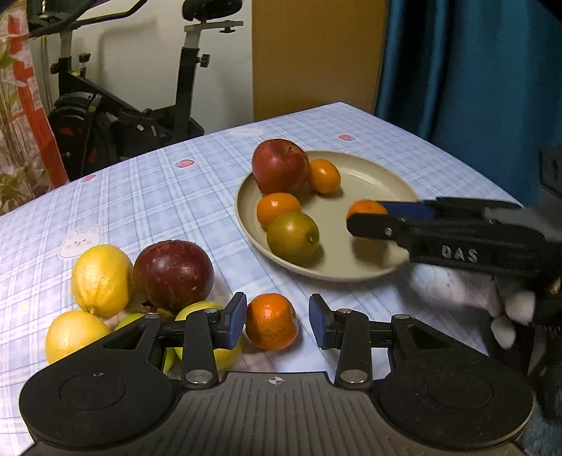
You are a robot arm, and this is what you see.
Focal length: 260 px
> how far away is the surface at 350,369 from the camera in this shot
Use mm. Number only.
63
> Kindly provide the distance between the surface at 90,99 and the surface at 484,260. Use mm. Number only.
1224
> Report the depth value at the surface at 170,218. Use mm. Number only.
278
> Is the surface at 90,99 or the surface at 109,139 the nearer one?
surface at 90,99
